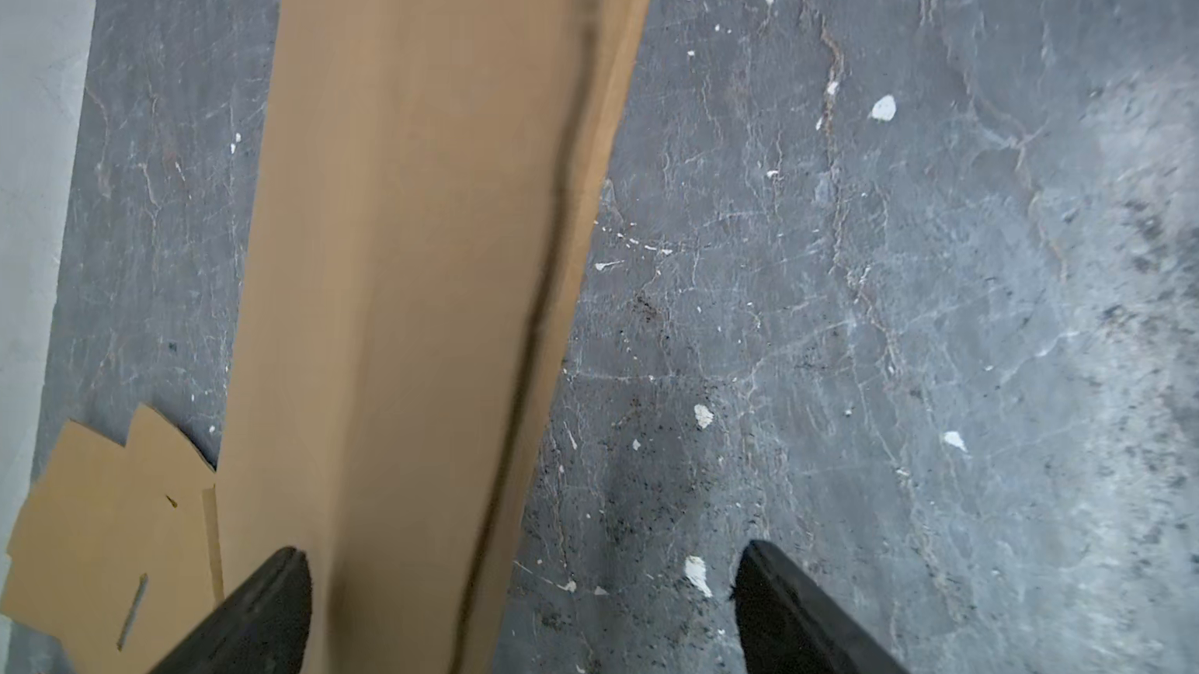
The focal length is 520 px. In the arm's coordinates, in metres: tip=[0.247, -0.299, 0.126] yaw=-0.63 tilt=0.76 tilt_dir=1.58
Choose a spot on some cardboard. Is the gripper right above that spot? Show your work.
Cardboard: pixel (117, 518)
Going straight down, the gripper lands at: (671, 463)
Gap right in the image ≈ -0.375 m
Gap up in the image ≈ -0.066 m
Image right, in the arm's axes = (cos(yaw), sin(yaw)) = (cos(-0.63), sin(-0.63)) = (0.808, -0.589)
Image up, in the arm's axes = (-sin(yaw), cos(yaw)) = (0.589, 0.808)
Move = gap right × image right + gap up × image up = -0.375 × (0.808, -0.589) + (-0.066) × (0.589, 0.808) = (-0.342, 0.168) m
Target = tip + move = (0.247, -0.299) + (-0.342, 0.168) = (-0.095, -0.131) m
Length of the move = √((-0.342)² + 0.168²) = 0.381 m
Lined up (within 0.02 m)? 0.381 ≥ 0.02, so no
